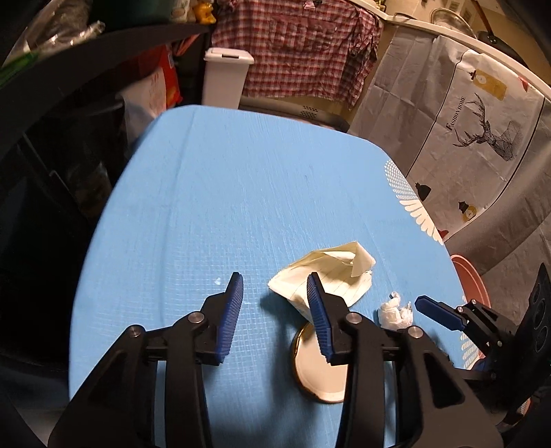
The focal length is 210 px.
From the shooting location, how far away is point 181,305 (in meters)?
0.133

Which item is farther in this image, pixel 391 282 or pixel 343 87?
pixel 343 87

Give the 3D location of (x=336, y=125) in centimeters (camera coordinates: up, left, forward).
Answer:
(61.6, -38.2, 118.9)

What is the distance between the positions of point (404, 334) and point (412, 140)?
0.781 meters

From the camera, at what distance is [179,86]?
0.772 meters

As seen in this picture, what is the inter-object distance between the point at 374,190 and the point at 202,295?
27.7cm

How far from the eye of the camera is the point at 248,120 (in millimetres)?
319

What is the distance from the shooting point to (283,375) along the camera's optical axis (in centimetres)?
12.3

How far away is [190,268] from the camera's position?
152mm

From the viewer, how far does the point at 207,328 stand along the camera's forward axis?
0.072m

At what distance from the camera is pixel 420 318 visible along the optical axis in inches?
7.10

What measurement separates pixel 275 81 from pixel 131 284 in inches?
41.89

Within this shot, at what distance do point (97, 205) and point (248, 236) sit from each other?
27.1cm

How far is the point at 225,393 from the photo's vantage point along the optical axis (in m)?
0.104

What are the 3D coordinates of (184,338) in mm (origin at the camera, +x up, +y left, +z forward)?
(-40, 32, 62)

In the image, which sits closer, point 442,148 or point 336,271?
point 336,271

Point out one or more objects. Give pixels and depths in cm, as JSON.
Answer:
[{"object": "blue tablecloth", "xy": [241, 190], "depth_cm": 21.8}, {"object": "white tissue wad", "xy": [394, 313], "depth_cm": 15.0}, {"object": "white lidded bin", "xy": [225, 79], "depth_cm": 67.3}, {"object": "gold jar lid", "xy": [316, 372], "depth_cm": 12.8}]

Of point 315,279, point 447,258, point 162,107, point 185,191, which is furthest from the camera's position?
point 162,107
